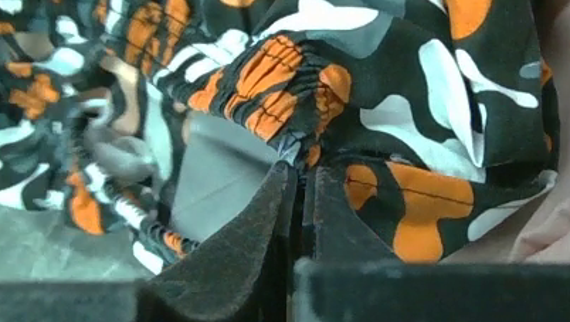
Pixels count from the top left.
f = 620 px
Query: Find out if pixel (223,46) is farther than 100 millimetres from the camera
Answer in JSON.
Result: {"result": true}
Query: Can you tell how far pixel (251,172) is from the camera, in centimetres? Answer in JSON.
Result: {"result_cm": 23.8}
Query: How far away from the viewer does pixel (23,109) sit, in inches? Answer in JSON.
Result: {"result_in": 12.2}
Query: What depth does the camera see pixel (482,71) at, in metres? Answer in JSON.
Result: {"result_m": 0.161}
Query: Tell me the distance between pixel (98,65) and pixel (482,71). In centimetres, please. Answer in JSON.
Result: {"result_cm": 18.9}
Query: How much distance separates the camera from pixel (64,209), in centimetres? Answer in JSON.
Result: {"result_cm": 30.1}
